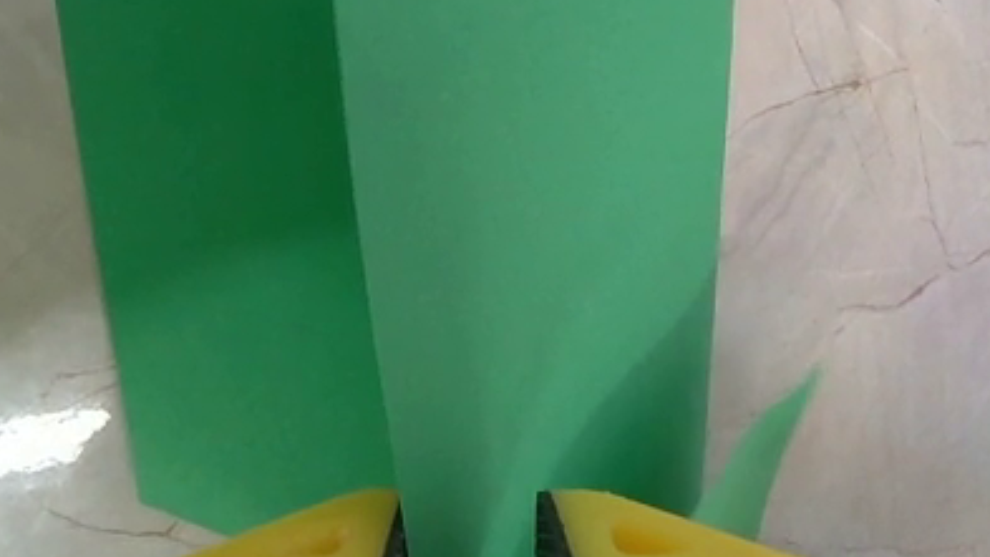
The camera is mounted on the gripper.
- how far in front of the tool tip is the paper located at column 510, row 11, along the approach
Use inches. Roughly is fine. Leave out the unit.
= 2
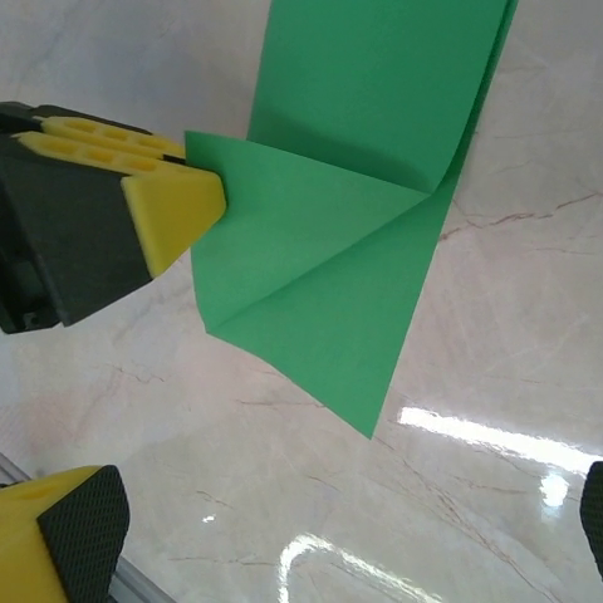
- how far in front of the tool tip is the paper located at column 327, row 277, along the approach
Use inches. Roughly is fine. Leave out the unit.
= 4
